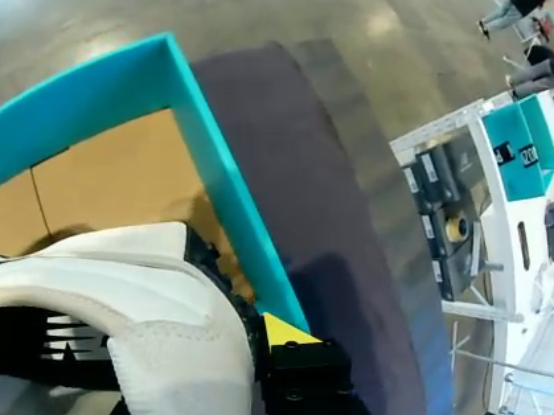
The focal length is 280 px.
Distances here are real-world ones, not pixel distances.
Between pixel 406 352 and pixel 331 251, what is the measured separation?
260mm

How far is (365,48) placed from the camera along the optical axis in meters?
1.56

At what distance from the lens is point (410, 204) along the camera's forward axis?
0.45 metres

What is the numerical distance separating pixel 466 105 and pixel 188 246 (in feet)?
8.69

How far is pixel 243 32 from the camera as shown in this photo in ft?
4.20

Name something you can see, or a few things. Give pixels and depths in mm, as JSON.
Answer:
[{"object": "white shoe", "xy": [138, 325], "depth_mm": 61}]

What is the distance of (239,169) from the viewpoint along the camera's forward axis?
0.35m

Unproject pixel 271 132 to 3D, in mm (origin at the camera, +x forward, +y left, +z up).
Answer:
(376, 6, 103)

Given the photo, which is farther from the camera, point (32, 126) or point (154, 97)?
point (154, 97)

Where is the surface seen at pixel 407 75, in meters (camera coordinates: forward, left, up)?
(1.659, -0.950, 0.918)

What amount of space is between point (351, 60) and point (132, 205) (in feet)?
5.32

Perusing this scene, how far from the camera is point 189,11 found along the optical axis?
1.20 m

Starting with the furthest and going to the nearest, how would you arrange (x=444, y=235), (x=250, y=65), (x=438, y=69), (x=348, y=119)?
1. (x=438, y=69)
2. (x=444, y=235)
3. (x=348, y=119)
4. (x=250, y=65)

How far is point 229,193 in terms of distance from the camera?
232 millimetres

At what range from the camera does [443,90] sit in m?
1.80

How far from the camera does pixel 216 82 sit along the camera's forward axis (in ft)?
1.17

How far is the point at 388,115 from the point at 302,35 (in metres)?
0.69

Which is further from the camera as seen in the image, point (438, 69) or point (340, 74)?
point (438, 69)
